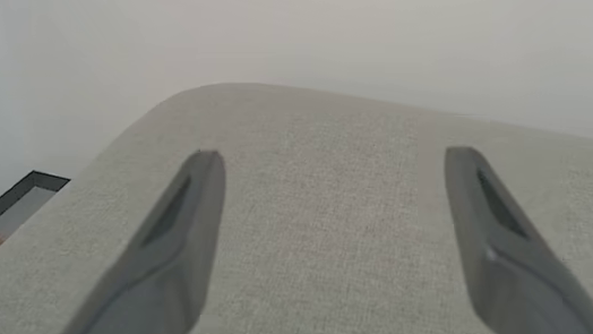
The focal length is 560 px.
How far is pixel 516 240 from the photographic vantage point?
0.08m

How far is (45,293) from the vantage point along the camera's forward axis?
31.3 centimetres

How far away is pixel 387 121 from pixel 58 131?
23.28 inches

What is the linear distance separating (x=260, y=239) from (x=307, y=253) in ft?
0.09

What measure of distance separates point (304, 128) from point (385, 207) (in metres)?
0.11

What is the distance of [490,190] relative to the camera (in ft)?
0.29

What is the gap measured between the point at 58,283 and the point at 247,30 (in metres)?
0.40

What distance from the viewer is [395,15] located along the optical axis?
1.909 feet

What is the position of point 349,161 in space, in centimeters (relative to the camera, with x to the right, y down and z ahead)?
(3.7, -0.4, 39.0)

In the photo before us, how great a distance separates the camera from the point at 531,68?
578 millimetres

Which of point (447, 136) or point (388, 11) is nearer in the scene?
point (447, 136)

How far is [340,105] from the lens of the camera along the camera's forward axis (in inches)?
17.76

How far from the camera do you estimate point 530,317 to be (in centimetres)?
7.2

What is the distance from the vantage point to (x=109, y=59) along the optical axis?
2.409 ft

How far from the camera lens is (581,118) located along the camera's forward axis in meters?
0.60

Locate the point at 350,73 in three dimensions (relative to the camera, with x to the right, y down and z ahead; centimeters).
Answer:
(6.3, -11.0, 64.1)

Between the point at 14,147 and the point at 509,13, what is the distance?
741 millimetres

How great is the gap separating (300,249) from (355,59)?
1.158 ft

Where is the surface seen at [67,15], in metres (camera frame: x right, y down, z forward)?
(-0.293, -0.194, 0.711)
